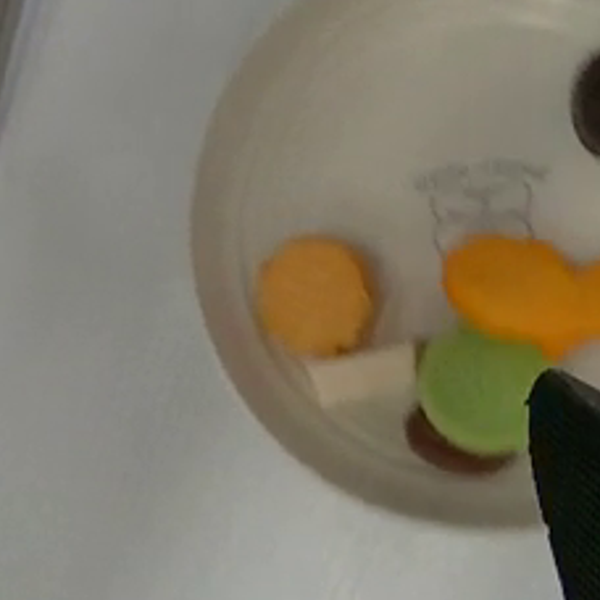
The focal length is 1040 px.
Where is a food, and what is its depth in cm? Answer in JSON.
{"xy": [514, 290], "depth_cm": 32.2}
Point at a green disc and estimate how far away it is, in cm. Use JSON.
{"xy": [475, 377], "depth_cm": 32.5}
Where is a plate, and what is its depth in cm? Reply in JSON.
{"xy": [390, 119], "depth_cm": 35.8}
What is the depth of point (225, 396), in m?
0.37
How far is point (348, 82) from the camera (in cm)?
36.3
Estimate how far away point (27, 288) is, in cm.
40.0
